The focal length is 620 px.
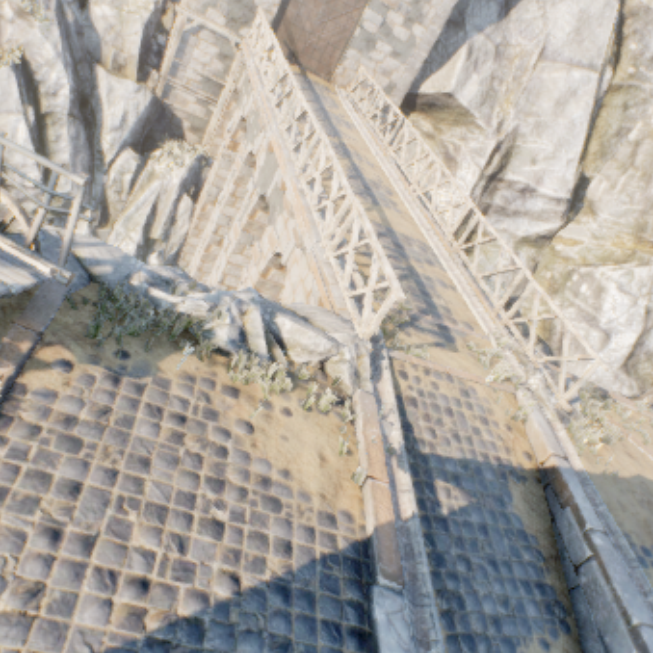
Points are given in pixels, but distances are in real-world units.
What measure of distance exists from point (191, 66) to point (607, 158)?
1760 centimetres

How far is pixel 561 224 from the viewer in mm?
26355

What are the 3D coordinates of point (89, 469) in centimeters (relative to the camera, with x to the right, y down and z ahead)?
(-211, 129, 554)

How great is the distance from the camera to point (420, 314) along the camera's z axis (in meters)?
11.5

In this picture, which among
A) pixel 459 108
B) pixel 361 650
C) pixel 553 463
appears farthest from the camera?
pixel 459 108

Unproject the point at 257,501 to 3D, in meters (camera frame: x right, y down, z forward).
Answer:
(-0.69, 1.78, 6.14)

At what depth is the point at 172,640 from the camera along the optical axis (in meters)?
4.64

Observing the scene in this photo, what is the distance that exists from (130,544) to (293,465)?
2129mm

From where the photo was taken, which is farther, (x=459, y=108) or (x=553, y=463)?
(x=459, y=108)

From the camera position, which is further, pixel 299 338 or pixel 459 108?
pixel 459 108

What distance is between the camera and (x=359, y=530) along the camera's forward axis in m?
6.48

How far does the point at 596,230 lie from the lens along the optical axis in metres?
26.0

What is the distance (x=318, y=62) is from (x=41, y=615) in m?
23.9

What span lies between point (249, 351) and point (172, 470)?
92.6 inches

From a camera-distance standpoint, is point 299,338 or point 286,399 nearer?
point 286,399

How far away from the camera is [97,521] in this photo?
16.9ft

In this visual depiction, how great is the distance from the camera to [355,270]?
451 inches

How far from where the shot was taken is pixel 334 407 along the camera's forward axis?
8.04m

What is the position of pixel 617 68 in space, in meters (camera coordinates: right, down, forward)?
(12.47, -10.96, 26.48)

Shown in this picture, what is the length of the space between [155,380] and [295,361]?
216 cm

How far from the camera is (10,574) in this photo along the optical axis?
4.50m

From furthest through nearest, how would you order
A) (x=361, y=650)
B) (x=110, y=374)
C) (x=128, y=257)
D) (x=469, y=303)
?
(x=469, y=303) → (x=128, y=257) → (x=110, y=374) → (x=361, y=650)

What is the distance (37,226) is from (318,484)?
3.85 m
